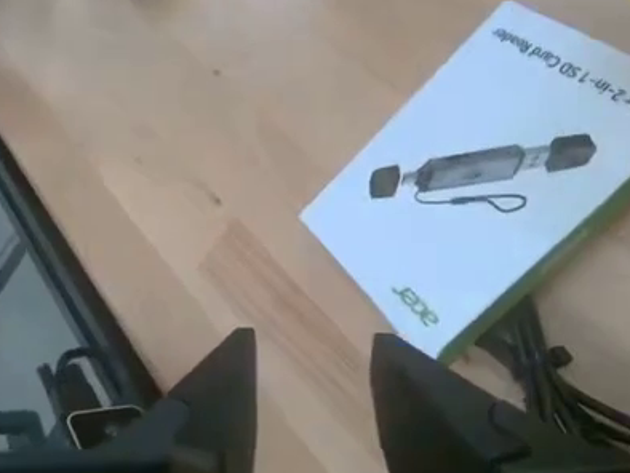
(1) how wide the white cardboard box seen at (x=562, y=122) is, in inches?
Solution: The true width of the white cardboard box seen at (x=562, y=122) is 4.6 in.
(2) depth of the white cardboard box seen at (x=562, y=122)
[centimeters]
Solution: From the viewpoint of this photo, the white cardboard box seen at (x=562, y=122) is 17.5 cm away.
